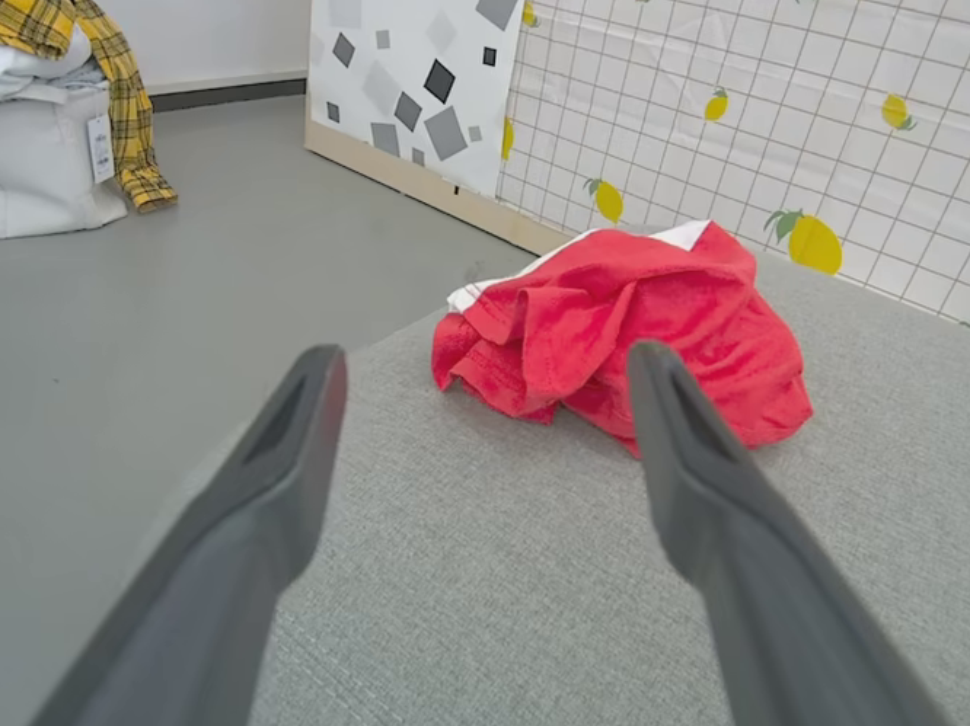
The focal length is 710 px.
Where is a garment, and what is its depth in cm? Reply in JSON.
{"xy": [541, 329], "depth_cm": 32.0}
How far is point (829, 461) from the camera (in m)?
0.347
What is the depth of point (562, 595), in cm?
28.0
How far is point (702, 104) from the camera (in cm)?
106.1
